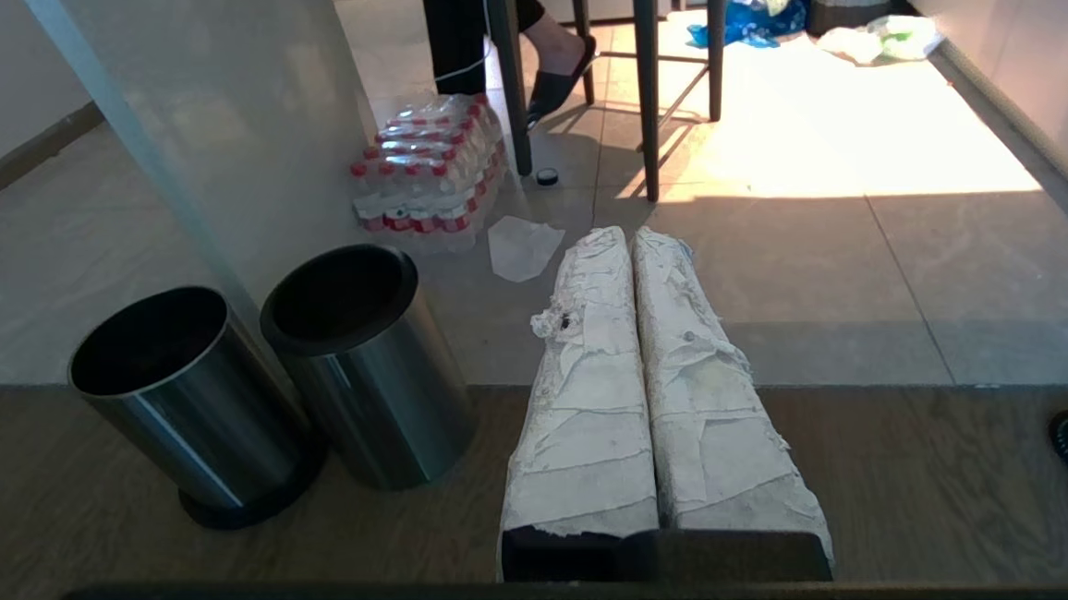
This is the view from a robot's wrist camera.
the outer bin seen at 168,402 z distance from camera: 72.8 centimeters.
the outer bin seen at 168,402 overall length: 37.0 centimeters.
